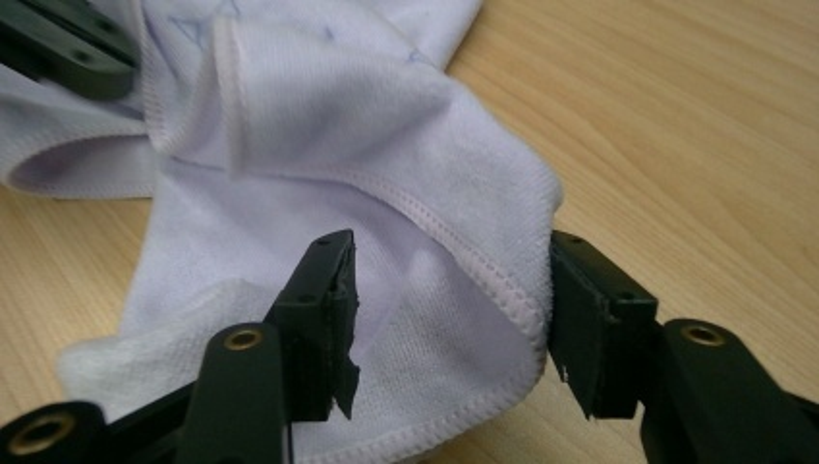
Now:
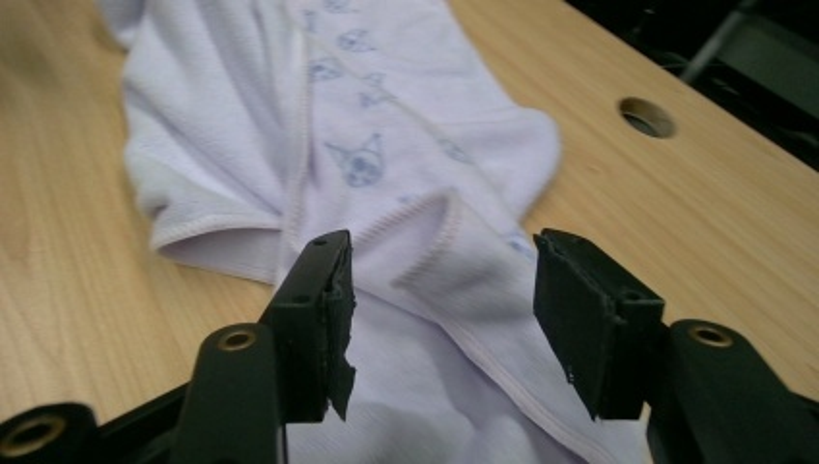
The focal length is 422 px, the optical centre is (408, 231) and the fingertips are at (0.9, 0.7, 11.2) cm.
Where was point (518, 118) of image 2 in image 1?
out of view
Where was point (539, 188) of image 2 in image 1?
[465, 23]
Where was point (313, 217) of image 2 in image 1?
[178, 108]
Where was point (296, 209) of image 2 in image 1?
[156, 106]
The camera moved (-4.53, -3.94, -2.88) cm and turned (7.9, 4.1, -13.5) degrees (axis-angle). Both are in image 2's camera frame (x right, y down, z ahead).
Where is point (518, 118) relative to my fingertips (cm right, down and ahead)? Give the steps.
Match in image 1: out of view, so can't triangulate
Depth by eye ≈ 27.0 cm
Right of the camera = (x − centre x) × depth / focal length = (518 − 408) × 27.0 / 422 = 7.0 cm
Down from the camera = (y − centre y) × depth / focal length = (118 − 231) × 27.0 / 422 = -7.2 cm
Offset = (right, down, depth) − fingertips = (7.0, -7.2, 27.0) − (0.9, 0.7, 11.2) = (6.1, -7.9, 15.8) cm
If I closed now, would that point be between the fingertips? no
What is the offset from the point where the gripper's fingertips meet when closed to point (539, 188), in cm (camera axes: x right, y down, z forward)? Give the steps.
Match in image 1: (465, 23)
Lens distortion: small
With the camera's turn undone = (465, 23) rotated by (-7.9, -4.1, 13.5) degrees = (470, 106)
Parallax in y = 106 − 188 = -82 px
Pixels from centre = 106 − 231 = -125 px
Depth = (focal length × move down − pixels from centre × move ahead) / parallax = (422 × (-3.94) − (-125) × (-2.88)) / (-82) = (-1662.68 − 360) / (-82) = -2022.68 / (-82) = 24.7 cm
Right of the camera = (x − centre x) × depth / focal length = (539 − 408) × 24.7 / 422 = 7.7 cm
Down from the camera = (y − centre y) × depth / focal length = (188 − 231) × 24.7 / 422 = -2.5 cm
Offset = (right, down, depth) − fingertips = (7.7, -2.5, 24.7) − (0.9, 0.7, 11.2) = (6.8, -3.2, 13.5) cm
If I closed now, would that point be between the fingertips? no
